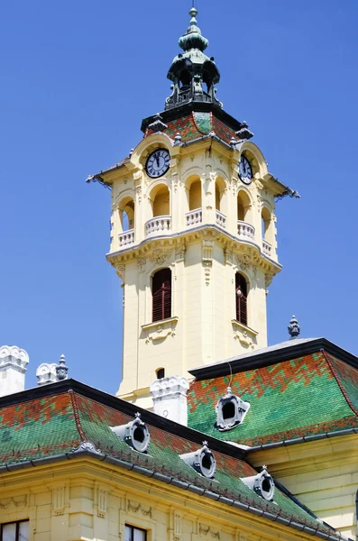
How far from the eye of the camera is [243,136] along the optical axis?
69.2m

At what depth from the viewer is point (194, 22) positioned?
76562 mm

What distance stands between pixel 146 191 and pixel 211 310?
8.83 metres

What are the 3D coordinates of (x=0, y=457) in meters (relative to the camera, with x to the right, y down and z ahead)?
(-5.26, 5.51, 34.47)

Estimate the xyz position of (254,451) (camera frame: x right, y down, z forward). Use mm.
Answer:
(2796, 6673, 43188)

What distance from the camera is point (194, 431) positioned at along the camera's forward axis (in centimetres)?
4097

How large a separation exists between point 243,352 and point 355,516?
22778 mm

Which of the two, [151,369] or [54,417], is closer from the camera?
[54,417]

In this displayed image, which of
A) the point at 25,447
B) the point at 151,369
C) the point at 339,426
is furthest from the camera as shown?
the point at 151,369

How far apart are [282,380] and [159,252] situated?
19.5 meters

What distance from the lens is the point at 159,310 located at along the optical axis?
6431cm

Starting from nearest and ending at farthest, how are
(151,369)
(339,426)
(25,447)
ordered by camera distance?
(25,447), (339,426), (151,369)

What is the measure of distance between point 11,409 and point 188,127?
33.1 meters

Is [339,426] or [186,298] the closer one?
[339,426]

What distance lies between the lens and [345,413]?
42.7 metres

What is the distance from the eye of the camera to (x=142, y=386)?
62.5 m

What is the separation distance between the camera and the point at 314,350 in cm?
4716

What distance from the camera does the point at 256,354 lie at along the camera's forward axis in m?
49.0

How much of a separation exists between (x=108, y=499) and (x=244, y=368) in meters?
17.6

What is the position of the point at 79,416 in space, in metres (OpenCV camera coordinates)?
(-2.97, 4.36, 35.00)

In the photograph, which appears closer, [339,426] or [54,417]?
[54,417]

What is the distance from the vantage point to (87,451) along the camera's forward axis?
31.2 m

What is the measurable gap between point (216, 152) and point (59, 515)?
3695 cm
